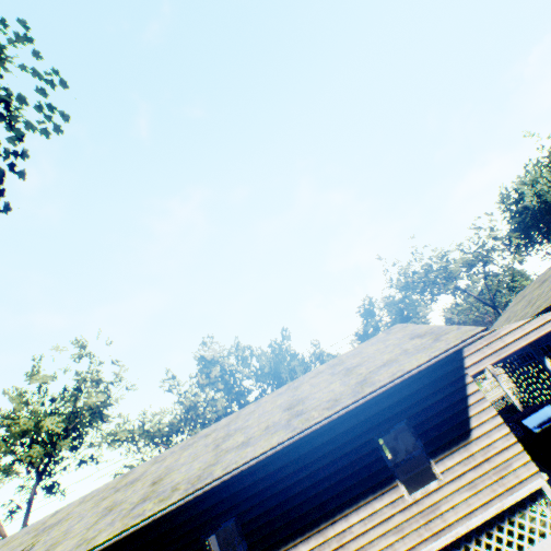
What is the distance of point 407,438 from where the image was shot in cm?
1760

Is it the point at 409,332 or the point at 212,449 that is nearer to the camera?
the point at 212,449

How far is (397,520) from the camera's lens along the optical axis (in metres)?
8.31

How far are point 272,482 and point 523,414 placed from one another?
9.89 m

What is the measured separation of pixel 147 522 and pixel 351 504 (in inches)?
190

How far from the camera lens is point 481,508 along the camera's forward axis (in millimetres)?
8085

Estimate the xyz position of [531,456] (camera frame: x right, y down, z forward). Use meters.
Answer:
(9.16, 6.45, 12.09)

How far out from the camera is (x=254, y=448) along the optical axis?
886 cm

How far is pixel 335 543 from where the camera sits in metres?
8.38

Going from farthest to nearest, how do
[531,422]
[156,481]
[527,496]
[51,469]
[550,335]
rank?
[51,469] → [550,335] → [531,422] → [156,481] → [527,496]

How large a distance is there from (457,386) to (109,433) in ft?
173

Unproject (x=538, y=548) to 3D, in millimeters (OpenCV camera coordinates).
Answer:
(5929, 6135, 7654)

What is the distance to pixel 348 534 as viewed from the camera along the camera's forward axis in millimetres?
8402

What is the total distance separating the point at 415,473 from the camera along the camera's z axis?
16.6m

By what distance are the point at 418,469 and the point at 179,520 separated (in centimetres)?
1265

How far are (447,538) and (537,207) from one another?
3571 inches

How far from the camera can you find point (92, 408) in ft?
92.3

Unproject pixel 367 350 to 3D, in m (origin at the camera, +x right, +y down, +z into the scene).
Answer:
(3.56, 2.86, 13.16)

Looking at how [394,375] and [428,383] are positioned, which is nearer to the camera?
[394,375]

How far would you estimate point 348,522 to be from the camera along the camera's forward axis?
850cm

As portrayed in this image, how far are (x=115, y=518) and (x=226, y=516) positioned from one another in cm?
292

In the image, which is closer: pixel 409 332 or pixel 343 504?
pixel 343 504

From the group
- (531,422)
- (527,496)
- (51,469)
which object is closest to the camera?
(527,496)
